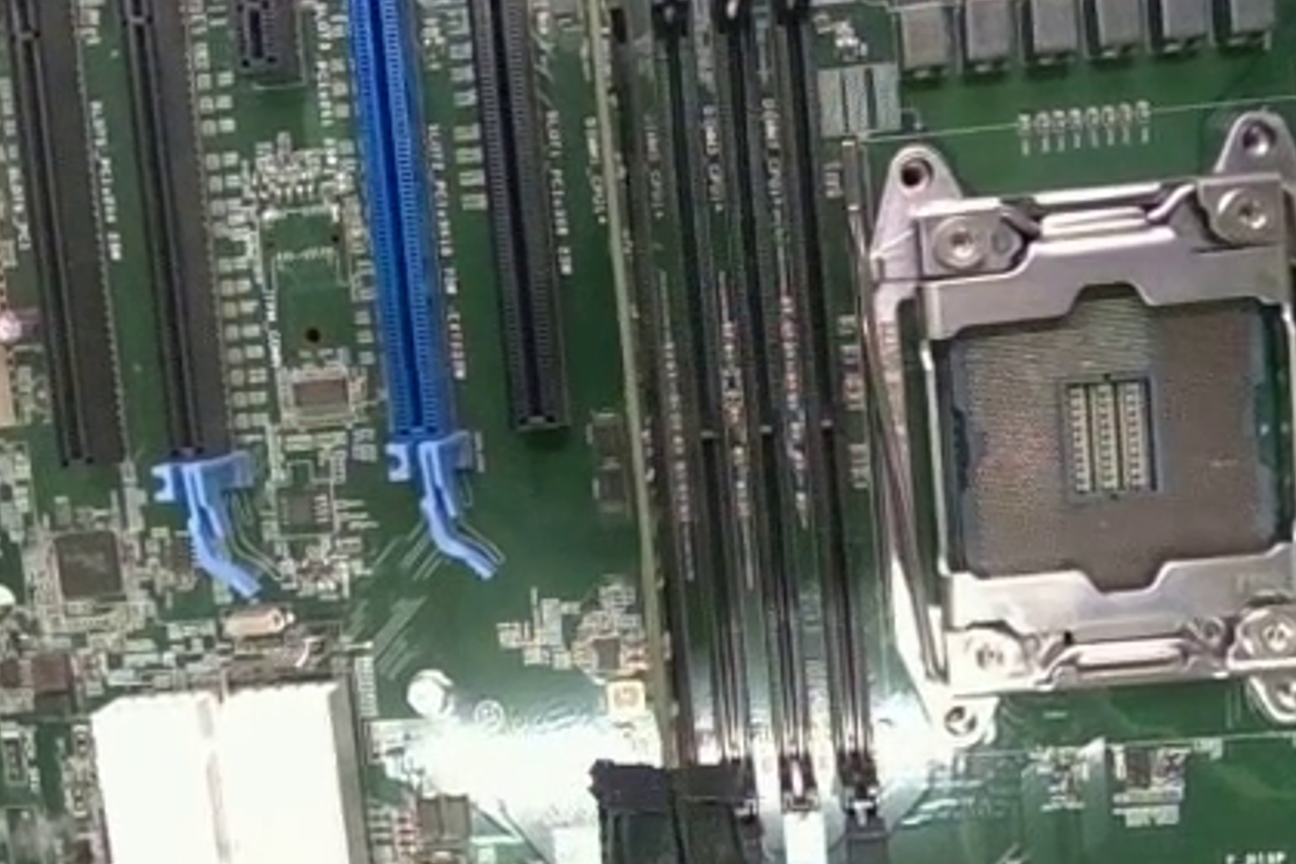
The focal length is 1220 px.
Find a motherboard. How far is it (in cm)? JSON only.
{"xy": [615, 220], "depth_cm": 19.1}
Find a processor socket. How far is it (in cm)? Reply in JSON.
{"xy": [1124, 479], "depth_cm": 20.4}
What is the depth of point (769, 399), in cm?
20.9
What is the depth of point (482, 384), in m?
0.214
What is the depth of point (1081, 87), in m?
0.202
